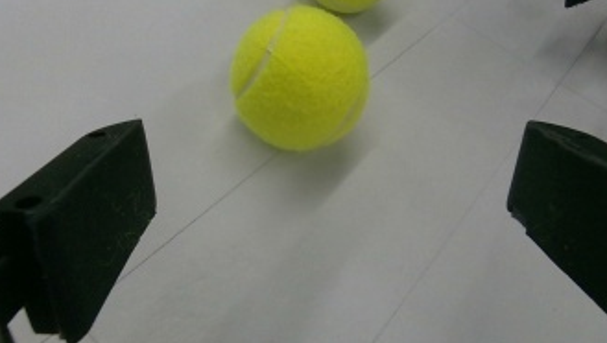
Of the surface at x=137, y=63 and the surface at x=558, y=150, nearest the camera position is the surface at x=558, y=150.
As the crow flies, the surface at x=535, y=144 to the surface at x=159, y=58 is 20.9cm.
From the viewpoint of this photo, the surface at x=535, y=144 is 8.5cm away.
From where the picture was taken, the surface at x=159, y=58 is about 23.4cm away.
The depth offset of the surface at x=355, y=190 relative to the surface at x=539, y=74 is -8.0cm.
